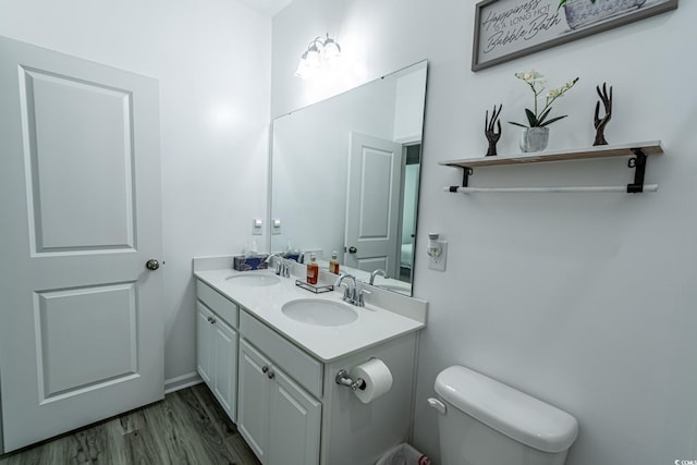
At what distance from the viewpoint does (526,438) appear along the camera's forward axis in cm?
89

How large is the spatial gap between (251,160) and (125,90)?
836 mm

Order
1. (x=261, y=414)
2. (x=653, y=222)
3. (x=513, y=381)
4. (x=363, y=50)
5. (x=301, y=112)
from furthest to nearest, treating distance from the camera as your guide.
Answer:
1. (x=301, y=112)
2. (x=363, y=50)
3. (x=261, y=414)
4. (x=513, y=381)
5. (x=653, y=222)

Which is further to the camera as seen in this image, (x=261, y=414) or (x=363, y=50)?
(x=363, y=50)

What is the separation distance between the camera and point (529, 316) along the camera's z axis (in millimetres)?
1082

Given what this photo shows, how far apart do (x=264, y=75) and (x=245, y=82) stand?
167 mm

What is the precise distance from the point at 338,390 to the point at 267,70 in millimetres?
2278

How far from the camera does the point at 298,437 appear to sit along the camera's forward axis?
1.17 m

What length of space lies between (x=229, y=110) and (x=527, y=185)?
6.53ft

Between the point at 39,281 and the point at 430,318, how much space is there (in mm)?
1958

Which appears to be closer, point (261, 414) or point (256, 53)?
point (261, 414)

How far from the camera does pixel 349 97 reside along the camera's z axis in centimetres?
179

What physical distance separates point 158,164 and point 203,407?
154 centimetres

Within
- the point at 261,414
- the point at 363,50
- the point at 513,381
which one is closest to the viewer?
the point at 513,381

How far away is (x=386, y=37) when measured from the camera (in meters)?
1.54

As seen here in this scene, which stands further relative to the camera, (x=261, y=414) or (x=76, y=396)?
(x=76, y=396)

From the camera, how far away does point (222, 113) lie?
7.11ft

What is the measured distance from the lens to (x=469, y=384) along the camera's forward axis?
1.11m

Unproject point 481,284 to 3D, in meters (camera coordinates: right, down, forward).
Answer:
(0.53, 0.21, 1.21)

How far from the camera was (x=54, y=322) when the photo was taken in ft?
5.31

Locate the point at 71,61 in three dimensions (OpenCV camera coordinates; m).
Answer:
(-1.40, -0.87, 1.55)

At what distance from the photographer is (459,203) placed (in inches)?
50.0

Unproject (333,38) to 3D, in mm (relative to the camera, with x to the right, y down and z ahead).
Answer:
(-88, -1162, 1839)
